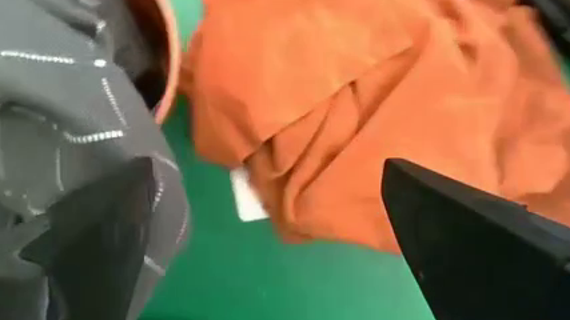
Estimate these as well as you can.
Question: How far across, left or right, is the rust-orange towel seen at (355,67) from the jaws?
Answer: right: 57 mm

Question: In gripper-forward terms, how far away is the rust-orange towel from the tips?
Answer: about 141 mm

